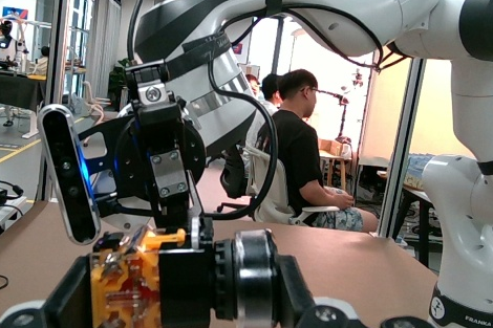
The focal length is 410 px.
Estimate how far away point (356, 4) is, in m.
0.481
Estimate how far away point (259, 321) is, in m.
0.141
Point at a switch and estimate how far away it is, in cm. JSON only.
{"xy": [131, 294], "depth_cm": 14.0}
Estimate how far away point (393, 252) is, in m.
1.318
